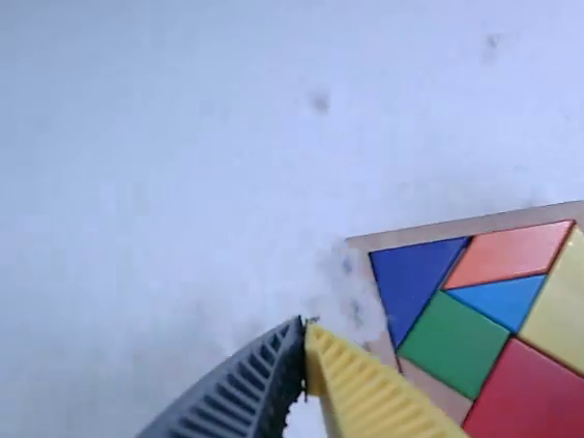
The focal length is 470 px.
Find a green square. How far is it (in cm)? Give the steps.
Position in the image: (454, 342)
Edges: (435, 376), (476, 310)
Apparent size = √((476 − 435)² + (376 − 310)²) = 78 px
Physical size ≈ 3.3 cm
Depth = focal length × physical size / apparent size = 470 × 3.3 / 78 = 19.9 cm
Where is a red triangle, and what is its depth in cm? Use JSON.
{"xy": [536, 414], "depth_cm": 18.3}
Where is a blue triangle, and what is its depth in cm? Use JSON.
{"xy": [410, 273], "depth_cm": 20.8}
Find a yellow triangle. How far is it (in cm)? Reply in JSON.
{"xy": [578, 325], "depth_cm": 19.8}
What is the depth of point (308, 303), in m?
0.20
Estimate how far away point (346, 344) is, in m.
0.12
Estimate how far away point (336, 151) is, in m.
0.24
